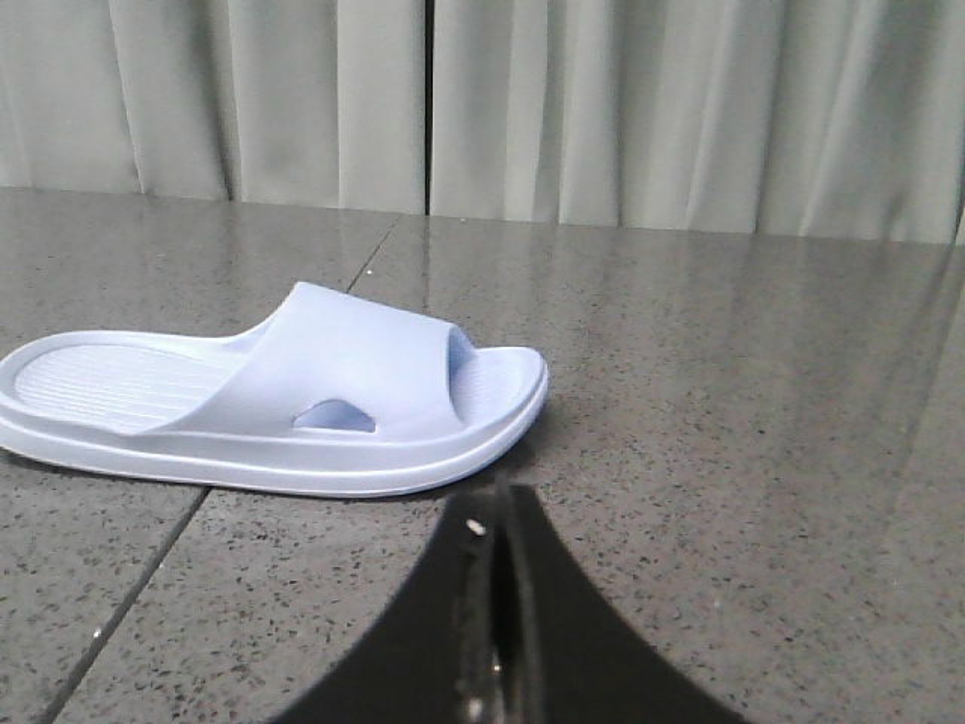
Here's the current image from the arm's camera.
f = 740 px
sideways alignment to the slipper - 7.6 cm to the left
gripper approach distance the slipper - 15.8 cm
